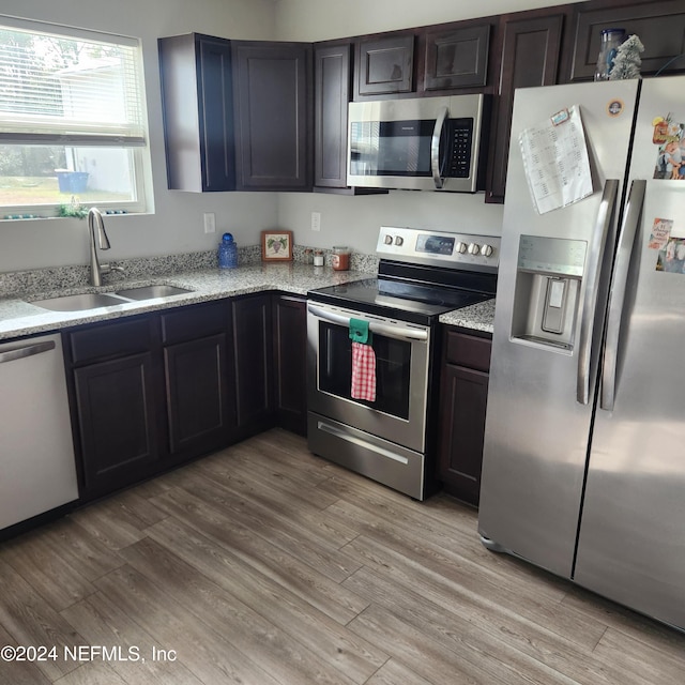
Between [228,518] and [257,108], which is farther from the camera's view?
[257,108]

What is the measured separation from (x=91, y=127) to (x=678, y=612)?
3363mm

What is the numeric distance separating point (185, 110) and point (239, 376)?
1482mm

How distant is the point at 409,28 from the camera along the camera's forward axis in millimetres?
3029

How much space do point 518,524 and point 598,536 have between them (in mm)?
320

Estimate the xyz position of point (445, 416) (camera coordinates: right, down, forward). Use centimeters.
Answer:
(47, 34, 276)

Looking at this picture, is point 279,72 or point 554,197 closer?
point 554,197

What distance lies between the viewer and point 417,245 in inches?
129

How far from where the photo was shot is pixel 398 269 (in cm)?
340

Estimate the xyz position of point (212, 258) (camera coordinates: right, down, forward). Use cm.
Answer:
(-83, -53, 381)

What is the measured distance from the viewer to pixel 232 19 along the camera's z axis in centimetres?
363

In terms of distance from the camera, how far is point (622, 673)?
192 centimetres

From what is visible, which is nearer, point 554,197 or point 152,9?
point 554,197

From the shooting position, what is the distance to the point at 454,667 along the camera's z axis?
194 cm

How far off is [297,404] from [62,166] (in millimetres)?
1768

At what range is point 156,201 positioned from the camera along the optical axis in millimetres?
3449

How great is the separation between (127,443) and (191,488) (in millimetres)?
382

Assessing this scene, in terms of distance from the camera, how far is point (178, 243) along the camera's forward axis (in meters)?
3.61

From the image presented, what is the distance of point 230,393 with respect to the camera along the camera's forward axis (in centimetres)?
332

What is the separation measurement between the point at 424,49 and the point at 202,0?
1459 mm

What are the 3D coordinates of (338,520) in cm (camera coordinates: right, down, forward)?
(-2, 81, 272)

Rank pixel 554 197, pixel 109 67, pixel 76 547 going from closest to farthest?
pixel 554 197 < pixel 76 547 < pixel 109 67

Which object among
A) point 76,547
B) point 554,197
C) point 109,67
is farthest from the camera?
point 109,67
